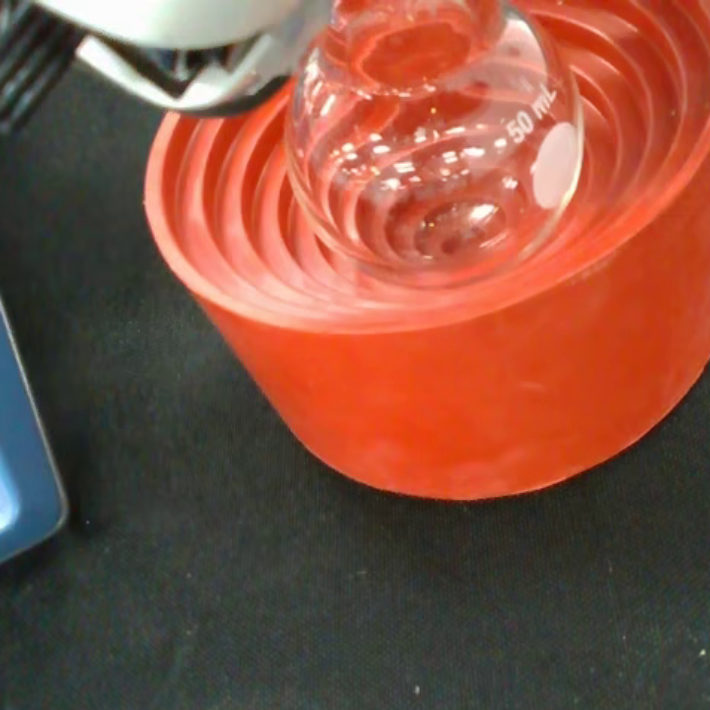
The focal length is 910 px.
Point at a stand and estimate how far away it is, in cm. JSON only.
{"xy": [494, 387], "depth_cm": 13.2}
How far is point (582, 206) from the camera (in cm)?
14.6
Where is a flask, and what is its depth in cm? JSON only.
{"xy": [435, 165], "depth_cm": 14.5}
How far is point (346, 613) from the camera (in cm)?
15.5
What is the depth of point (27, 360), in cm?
20.7
